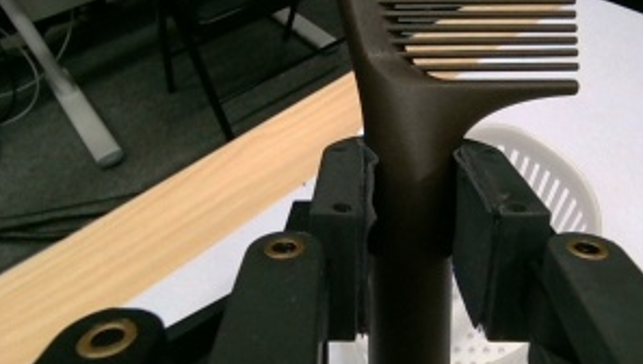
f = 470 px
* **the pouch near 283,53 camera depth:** No pouch visible
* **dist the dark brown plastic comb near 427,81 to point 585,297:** 2.1in
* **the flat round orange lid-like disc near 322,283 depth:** No flat round orange lid-like disc visible
